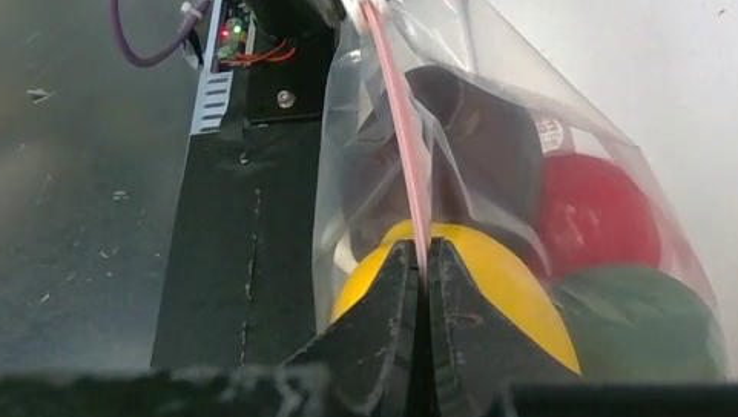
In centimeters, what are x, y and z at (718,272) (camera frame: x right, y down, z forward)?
(21.6, 4.0, 39.2)

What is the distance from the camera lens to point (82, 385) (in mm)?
35

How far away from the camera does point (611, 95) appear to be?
0.456m

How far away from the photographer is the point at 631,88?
0.454 metres

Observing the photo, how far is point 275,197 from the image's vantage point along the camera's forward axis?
1.621 ft

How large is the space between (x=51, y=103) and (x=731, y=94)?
545 millimetres

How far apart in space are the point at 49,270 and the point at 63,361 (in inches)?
2.89

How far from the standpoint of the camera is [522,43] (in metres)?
0.475

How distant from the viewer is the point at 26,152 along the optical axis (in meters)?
0.575

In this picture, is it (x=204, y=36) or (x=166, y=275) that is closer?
(x=166, y=275)

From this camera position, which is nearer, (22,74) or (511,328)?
(511,328)

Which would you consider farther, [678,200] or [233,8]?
[233,8]

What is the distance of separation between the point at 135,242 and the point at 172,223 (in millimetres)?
31

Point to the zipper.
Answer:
(396, 117)

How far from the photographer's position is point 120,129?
0.558m

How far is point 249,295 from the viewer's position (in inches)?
18.52

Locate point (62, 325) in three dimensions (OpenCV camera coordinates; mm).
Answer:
(-219, 83, 500)

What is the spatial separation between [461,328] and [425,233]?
52mm
